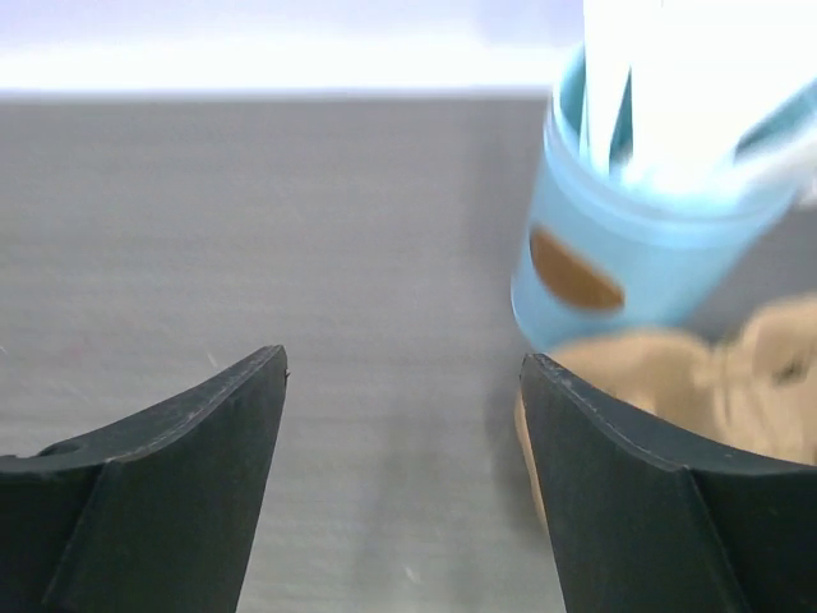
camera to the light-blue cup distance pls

Around 0.204m.

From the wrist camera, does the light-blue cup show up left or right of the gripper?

I'm going with right.

